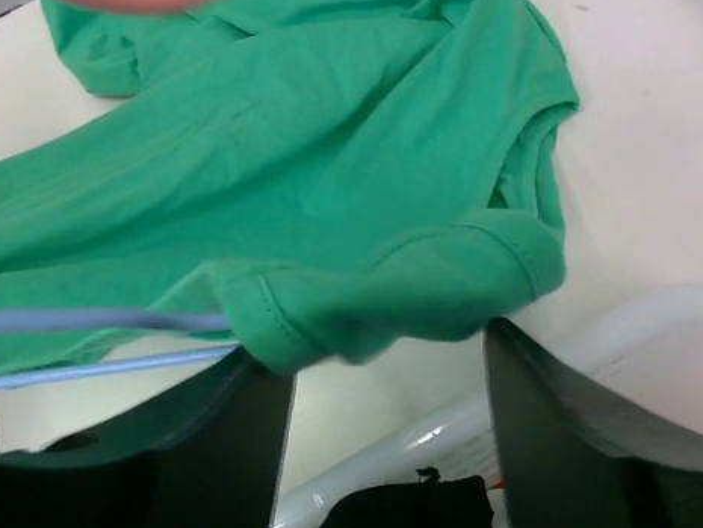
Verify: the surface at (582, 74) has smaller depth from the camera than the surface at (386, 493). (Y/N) N
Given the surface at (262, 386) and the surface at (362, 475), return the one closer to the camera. the surface at (262, 386)
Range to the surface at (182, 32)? 0.406 metres
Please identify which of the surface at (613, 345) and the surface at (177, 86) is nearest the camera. the surface at (613, 345)
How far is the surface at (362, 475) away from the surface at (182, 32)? 0.328 metres
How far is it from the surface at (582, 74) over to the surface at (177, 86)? 0.255 metres
